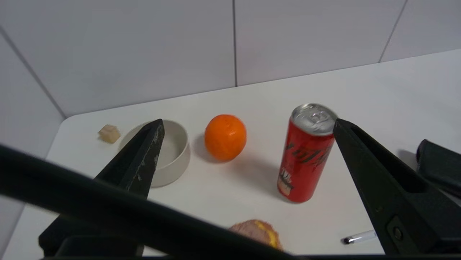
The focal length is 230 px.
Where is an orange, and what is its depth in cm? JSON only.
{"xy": [224, 131], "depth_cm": 37.0}
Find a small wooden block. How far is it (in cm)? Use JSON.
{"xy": [109, 134], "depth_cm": 44.6}
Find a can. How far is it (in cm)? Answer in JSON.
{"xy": [309, 141], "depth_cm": 24.9}
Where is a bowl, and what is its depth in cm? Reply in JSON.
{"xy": [173, 140], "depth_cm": 41.9}
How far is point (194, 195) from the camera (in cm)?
36.4
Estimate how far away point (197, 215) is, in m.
0.341
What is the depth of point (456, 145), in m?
0.403
